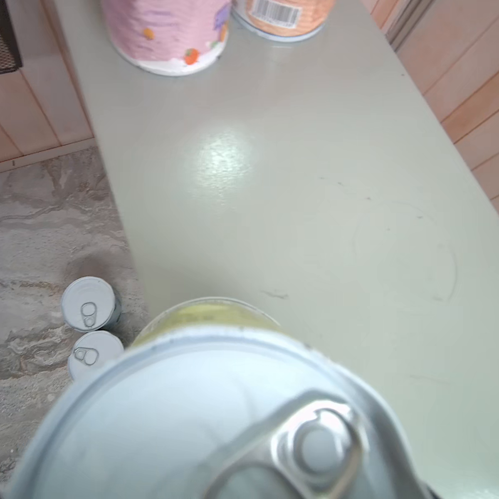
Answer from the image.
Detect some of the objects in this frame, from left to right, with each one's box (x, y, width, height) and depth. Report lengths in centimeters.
- small white can: [61, 277, 61, 55], 40.4 cm
- small white can: [68, 331, 56, 50], 38.7 cm
- pink can: [102, 0, 129, 76], 14.8 cm

